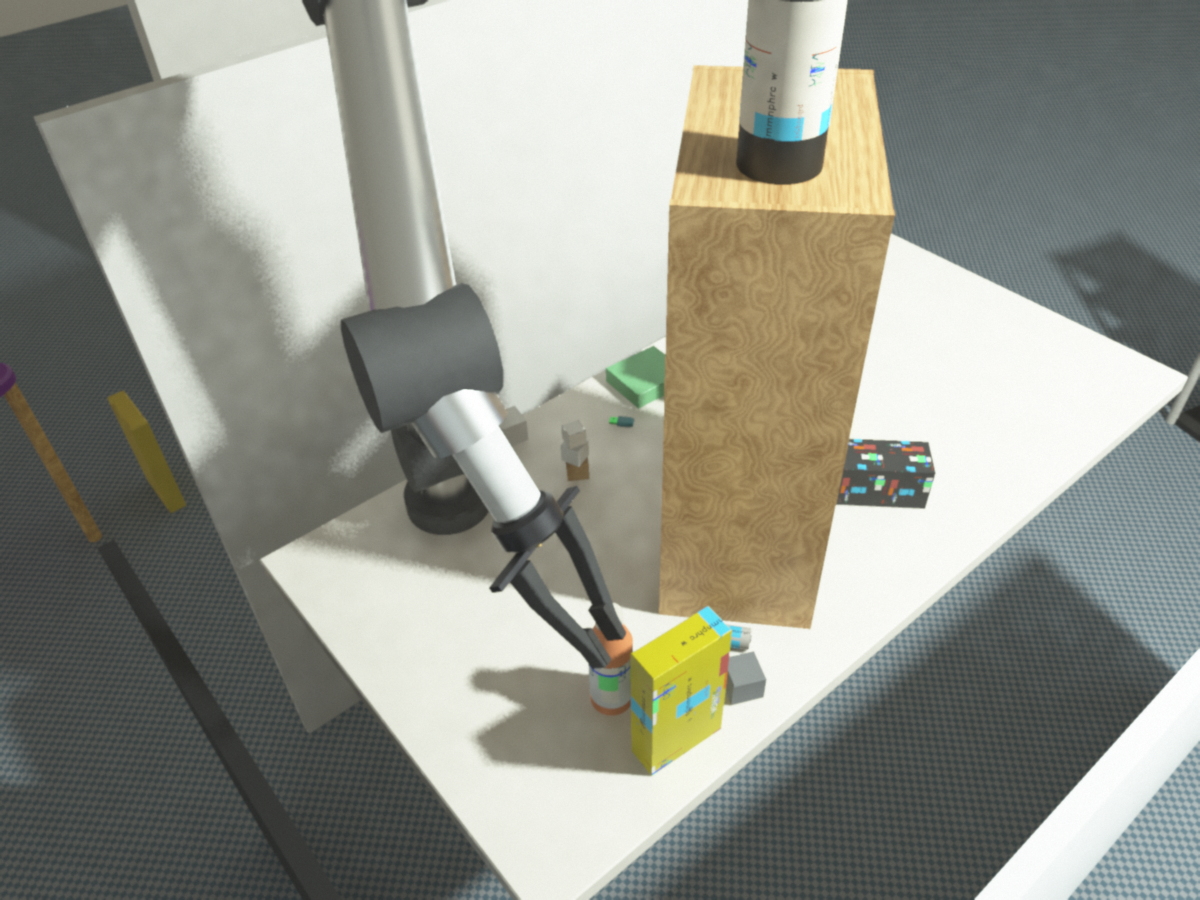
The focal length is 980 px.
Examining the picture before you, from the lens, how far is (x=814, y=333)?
2.899 feet

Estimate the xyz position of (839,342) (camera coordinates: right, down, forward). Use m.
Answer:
(0.217, -0.097, 0.887)

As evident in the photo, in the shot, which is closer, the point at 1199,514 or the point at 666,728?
the point at 666,728

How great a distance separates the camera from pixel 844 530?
1.293 m

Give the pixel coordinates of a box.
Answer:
[679,689]

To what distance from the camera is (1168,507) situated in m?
2.113

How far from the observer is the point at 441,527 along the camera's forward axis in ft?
4.233

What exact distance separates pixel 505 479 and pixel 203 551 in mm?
1554

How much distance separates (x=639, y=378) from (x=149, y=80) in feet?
10.990

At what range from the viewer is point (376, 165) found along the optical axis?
74.4 cm

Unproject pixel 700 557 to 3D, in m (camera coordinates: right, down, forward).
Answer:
(0.115, 0.123, 1.117)

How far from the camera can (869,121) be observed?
0.917m

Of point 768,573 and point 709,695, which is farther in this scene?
point 768,573

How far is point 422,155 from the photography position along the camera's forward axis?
762 mm

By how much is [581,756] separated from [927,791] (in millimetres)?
863

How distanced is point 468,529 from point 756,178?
2.148 ft

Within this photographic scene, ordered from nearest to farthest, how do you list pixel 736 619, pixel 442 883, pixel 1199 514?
pixel 736 619, pixel 442 883, pixel 1199 514

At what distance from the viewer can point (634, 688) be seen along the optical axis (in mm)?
976
